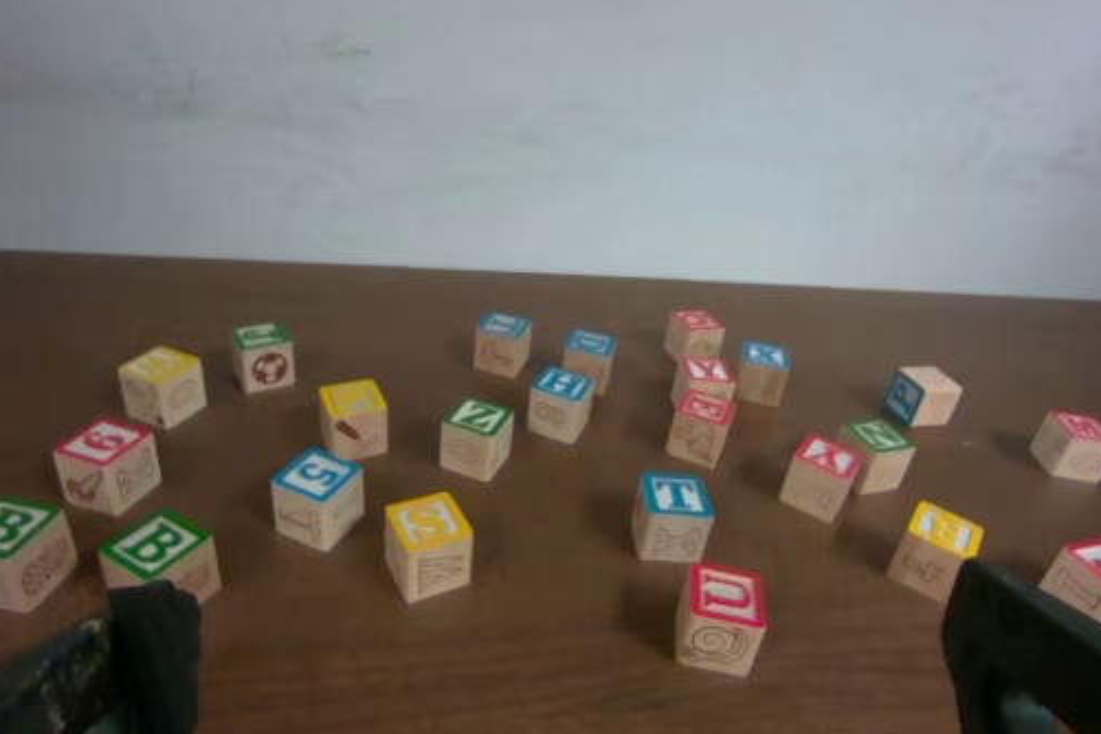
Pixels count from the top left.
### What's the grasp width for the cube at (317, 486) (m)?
approximately 0.045 m

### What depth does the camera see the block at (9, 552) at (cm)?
approximately 26.9 cm

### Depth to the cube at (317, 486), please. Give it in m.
approximately 0.321 m

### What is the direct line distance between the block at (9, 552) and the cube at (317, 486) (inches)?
approximately 4.5 in

